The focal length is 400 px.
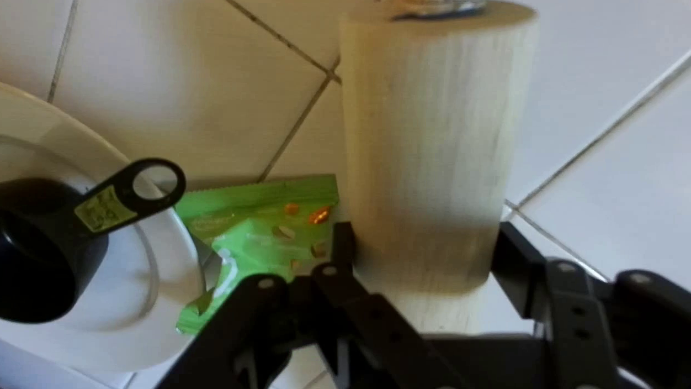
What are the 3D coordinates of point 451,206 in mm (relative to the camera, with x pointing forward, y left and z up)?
(129, -34, -4)

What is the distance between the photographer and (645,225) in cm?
19.1

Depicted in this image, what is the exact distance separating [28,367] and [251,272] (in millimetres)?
288

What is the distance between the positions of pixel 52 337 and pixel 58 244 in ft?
0.46

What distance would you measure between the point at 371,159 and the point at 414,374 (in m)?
0.07

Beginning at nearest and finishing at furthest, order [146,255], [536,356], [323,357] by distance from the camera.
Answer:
1. [536,356]
2. [323,357]
3. [146,255]

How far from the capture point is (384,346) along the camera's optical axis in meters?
0.08

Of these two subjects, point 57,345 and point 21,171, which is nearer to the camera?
point 21,171

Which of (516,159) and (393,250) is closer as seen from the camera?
(393,250)

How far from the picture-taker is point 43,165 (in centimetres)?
22.0

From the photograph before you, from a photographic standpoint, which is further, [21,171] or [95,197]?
[21,171]

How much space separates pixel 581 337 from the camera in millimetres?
86

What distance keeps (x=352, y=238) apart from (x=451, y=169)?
0.05 metres

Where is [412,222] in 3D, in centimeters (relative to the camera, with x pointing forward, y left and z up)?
(13.3, -2.2, -0.9)

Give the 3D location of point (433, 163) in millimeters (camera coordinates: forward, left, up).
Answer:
(120, -26, 9)

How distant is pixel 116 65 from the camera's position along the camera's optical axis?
0.648 feet

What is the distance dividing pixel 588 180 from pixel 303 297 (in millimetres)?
145

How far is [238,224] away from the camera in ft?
0.69

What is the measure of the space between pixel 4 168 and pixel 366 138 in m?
0.22

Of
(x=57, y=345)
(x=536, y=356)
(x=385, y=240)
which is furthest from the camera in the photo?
(x=57, y=345)

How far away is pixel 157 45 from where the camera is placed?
0.19 m

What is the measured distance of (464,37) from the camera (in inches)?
3.98

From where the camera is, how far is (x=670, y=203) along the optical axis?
183 mm
